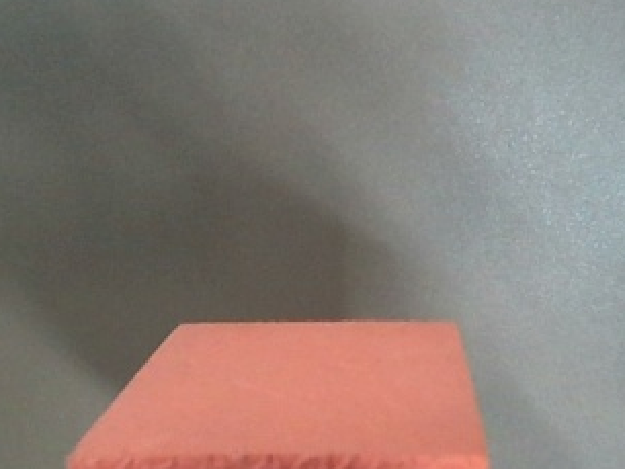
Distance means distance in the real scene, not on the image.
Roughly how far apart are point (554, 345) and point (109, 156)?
13.5 centimetres

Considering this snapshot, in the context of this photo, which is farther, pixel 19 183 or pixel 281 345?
pixel 19 183

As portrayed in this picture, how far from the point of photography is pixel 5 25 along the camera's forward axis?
217 mm

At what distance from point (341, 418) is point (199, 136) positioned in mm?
120

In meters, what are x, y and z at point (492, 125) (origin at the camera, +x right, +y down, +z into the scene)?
(0.049, -0.029, 0.211)

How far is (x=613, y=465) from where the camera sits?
0.227 metres

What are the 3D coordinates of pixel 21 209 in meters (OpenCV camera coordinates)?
(-0.081, -0.007, 0.227)

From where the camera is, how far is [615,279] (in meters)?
0.216

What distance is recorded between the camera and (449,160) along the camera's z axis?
0.700 ft

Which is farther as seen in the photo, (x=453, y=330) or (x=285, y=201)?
(x=285, y=201)

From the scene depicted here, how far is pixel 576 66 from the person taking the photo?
0.674 feet

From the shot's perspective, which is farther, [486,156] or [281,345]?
[486,156]

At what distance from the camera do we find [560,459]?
0.747ft

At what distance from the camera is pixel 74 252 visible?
22.8 centimetres

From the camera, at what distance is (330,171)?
21.7 cm

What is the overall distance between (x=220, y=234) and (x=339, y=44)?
0.062 m

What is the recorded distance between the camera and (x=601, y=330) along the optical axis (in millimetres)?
219

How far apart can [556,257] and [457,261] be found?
27 millimetres

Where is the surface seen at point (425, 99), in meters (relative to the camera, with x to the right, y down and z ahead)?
(0.030, -0.036, 0.211)

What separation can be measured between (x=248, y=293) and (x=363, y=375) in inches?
3.79

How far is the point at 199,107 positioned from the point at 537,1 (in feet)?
0.309
